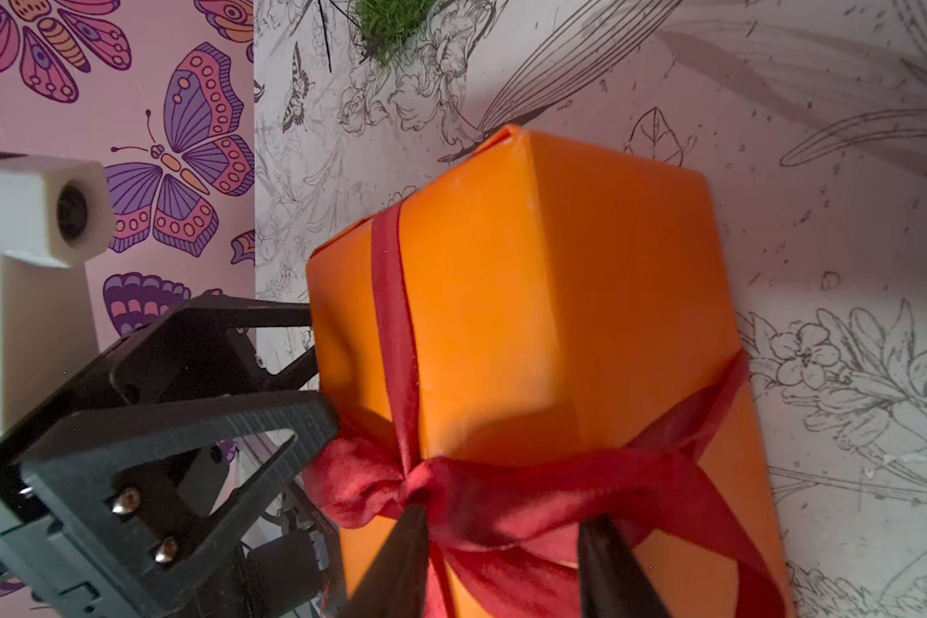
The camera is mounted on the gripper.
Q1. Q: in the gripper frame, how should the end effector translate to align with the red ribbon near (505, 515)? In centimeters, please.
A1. Right by 0.0 cm, up by 0.2 cm

